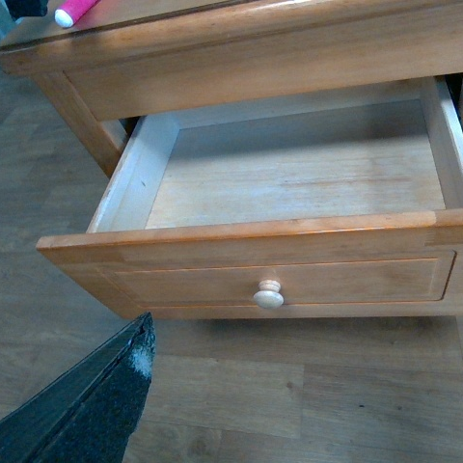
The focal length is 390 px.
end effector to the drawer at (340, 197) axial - 307 mm
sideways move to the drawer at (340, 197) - 64 mm to the right
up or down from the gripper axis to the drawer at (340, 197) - down
